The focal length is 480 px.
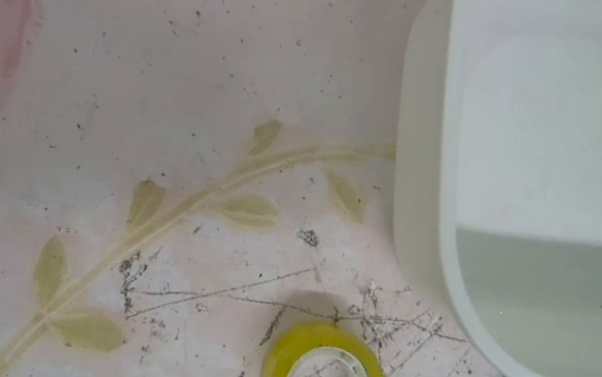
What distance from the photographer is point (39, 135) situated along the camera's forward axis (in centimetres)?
18.5

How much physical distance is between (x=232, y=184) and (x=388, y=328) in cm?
9.0

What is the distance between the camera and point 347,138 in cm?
21.5

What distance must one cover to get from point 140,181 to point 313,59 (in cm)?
9.0

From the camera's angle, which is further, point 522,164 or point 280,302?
point 522,164

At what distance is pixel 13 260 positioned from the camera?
0.181 metres

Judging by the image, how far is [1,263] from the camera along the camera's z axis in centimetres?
17.9

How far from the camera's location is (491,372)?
22.6 cm

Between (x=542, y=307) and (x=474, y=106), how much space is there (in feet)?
0.299

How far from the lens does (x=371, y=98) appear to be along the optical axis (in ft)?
0.715

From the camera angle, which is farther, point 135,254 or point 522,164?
point 522,164

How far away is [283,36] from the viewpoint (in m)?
0.210

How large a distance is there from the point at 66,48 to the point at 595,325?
0.854 feet

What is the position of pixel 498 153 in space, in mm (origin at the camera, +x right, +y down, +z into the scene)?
(88, -15, 228)

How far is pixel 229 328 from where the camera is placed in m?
0.199

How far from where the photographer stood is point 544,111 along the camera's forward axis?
0.234 metres

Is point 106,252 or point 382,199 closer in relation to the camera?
point 106,252

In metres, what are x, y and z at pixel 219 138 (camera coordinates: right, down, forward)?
(-0.036, -0.020, 0.202)

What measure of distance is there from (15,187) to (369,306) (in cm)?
15.5

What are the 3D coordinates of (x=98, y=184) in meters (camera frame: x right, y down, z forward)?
(-0.084, -0.002, 0.189)

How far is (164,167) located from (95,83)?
4.3 cm
